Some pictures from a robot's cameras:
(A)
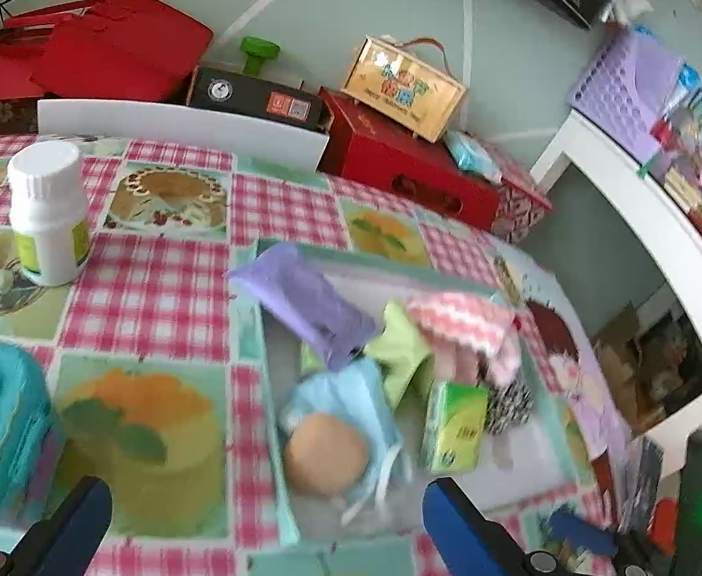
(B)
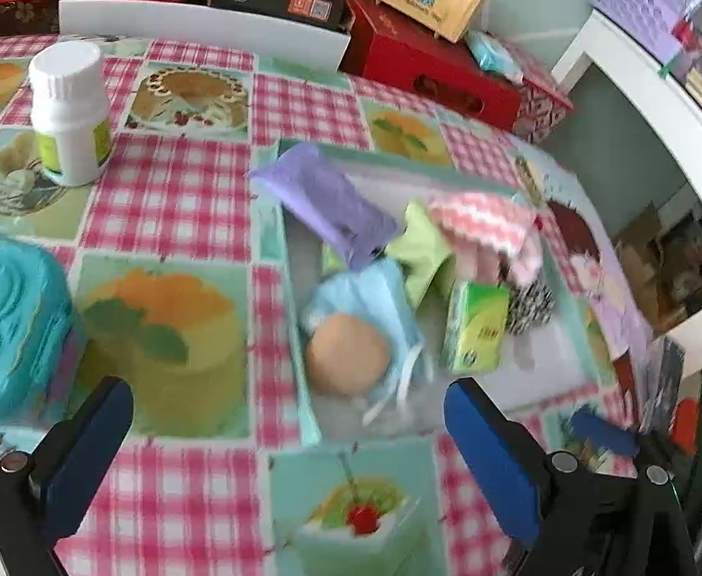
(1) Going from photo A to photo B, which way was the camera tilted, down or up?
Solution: down
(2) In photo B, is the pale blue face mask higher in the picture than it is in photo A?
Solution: yes
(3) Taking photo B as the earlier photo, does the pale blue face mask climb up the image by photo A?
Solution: no
